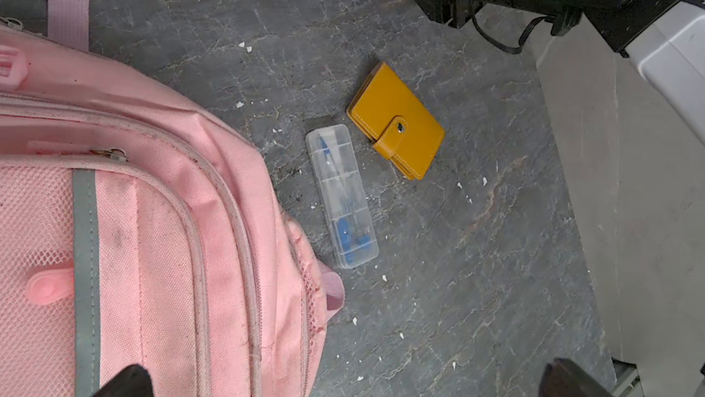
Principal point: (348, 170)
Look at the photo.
Input: If the gripper had to move its fingertip point to the yellow snap wallet, what x, y, z displacement in mm along the camera axes (x right, y down, z forward) would that be?
Output: (39, -95, 342)
